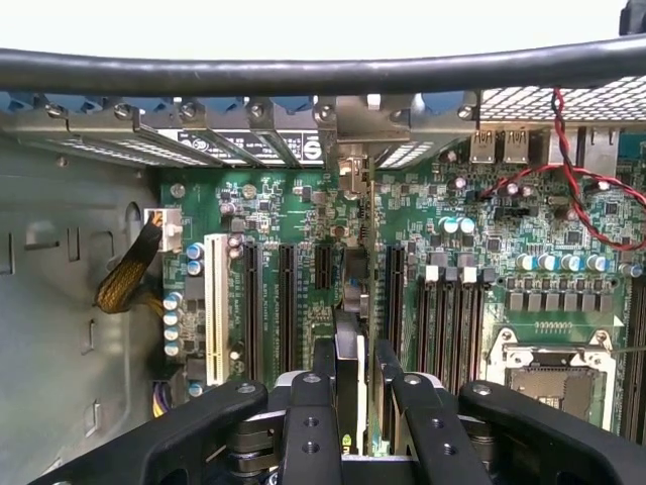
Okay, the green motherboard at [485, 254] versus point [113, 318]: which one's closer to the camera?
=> Point [113, 318], by the look of it.
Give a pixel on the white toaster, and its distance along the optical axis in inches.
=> I can't spot any white toaster.
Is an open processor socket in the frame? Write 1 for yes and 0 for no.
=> 1
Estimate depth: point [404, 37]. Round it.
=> It's about 3 inches away.
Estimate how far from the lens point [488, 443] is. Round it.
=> Approximately 4 inches.
